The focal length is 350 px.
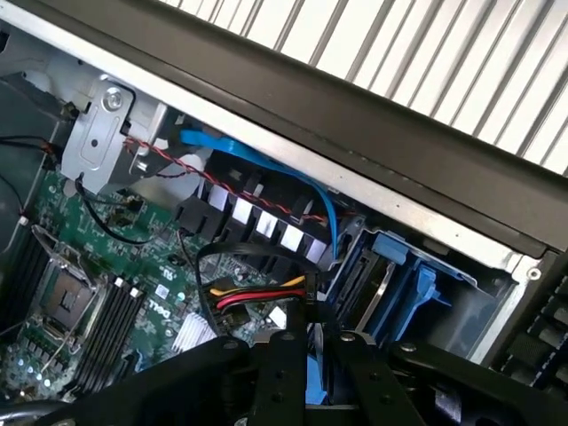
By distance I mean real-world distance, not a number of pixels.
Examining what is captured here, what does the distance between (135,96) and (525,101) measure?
12.85 inches

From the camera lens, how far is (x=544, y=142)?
0.30 metres

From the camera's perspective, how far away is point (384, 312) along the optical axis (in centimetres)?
21.1

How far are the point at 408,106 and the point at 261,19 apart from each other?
0.562 ft

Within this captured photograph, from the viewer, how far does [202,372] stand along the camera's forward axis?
0.290 feet

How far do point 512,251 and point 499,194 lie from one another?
0.081 feet

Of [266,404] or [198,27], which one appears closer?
[266,404]

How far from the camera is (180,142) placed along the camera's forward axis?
8.55 inches

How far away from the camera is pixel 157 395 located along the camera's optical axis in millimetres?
80

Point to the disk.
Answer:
[317, 382]

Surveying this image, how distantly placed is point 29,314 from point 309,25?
1.448ft

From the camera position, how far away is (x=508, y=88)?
11.94 inches

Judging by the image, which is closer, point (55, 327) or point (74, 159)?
point (74, 159)

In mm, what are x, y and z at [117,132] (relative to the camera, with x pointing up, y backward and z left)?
(65, -270, 129)

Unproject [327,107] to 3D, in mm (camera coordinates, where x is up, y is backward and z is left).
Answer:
(50, -161, -20)

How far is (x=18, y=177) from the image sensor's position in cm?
36.4

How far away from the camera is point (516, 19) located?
30.0 cm

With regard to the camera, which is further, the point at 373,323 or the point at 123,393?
the point at 373,323
